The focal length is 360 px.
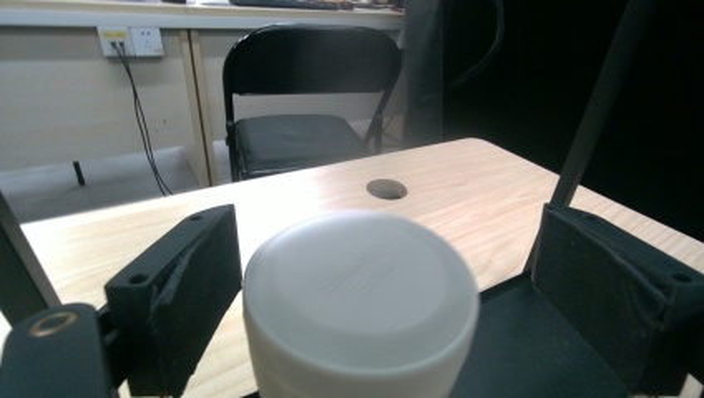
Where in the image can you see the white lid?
(361, 281)

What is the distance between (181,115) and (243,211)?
46.08 inches

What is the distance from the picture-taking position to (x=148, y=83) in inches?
51.25

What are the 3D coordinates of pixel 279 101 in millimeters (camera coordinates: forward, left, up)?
(1531, 313, 421)

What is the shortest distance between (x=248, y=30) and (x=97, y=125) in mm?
655

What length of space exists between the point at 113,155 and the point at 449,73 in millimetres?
1420

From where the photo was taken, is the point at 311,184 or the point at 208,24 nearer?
the point at 311,184

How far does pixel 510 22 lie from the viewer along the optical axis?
142.1 cm

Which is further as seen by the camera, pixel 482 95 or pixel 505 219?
pixel 482 95

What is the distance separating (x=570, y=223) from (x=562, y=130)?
141.3 centimetres

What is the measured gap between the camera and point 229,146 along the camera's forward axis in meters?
1.135

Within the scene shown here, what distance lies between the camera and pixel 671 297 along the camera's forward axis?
6.2 cm

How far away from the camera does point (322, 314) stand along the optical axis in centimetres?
7.8

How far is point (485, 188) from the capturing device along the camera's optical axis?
0.537m

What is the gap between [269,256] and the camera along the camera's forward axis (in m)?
0.092

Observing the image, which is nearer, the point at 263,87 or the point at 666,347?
the point at 666,347

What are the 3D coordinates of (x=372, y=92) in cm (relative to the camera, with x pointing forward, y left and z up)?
(108.8, -5.7, 32.9)

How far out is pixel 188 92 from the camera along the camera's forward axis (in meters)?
1.386
